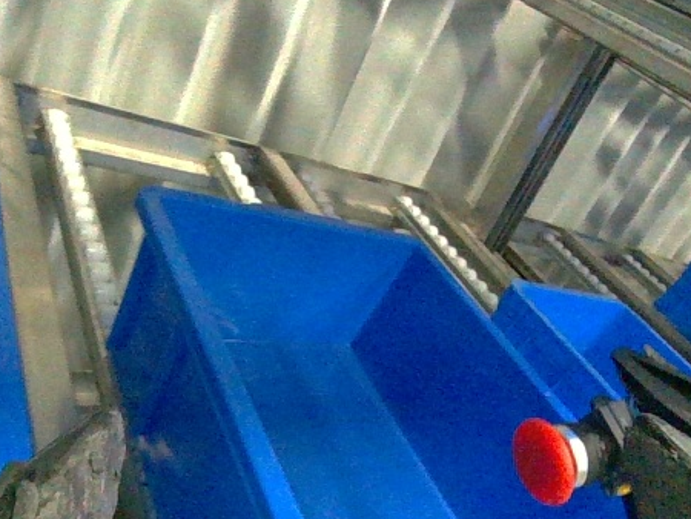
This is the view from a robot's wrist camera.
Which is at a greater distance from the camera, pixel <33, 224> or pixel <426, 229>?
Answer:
Pixel <426, 229>.
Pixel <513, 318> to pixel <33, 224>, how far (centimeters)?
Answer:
60.2 cm.
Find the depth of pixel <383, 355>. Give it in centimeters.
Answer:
77.5 cm.
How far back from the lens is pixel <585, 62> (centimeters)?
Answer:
129.2 cm.
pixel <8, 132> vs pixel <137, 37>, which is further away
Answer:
Pixel <137, 37>.
